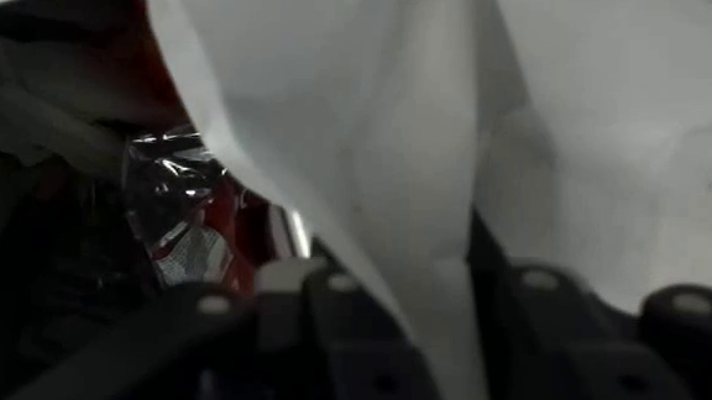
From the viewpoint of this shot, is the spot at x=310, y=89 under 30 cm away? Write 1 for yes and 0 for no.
1
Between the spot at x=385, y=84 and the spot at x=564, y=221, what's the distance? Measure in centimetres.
5.1 cm
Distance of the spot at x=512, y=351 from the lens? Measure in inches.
5.2 in
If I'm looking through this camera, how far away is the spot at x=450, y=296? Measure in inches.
5.9 in
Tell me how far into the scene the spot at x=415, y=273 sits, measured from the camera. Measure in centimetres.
15.3 cm
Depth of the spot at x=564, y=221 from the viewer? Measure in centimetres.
18.8 cm
